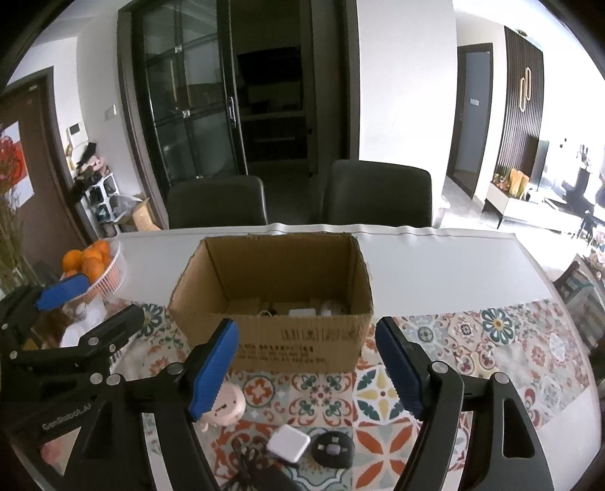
Estimate how far from the lens pixel [258, 324] is. In meters, please. No need to be exact. Answer: 0.23
By how much does the camera's distance to pixel [370, 405] exceed its distance to pixel [393, 354] in meters? No need to be exact. Answer: 0.18
Work out whether pixel [233, 384] or pixel [172, 114] is the more distant one. Answer: pixel [172, 114]
If I'm looking through this camera, how far away is pixel [220, 405] in meters? No need to be exact. Answer: 0.25
Roughly how far is pixel [258, 324] from pixel [209, 414] in the actual scene in meters? No need to be exact. Answer: 0.16
What distance separates pixel [209, 414] from the camera in meters? No need to be exact. Answer: 0.24
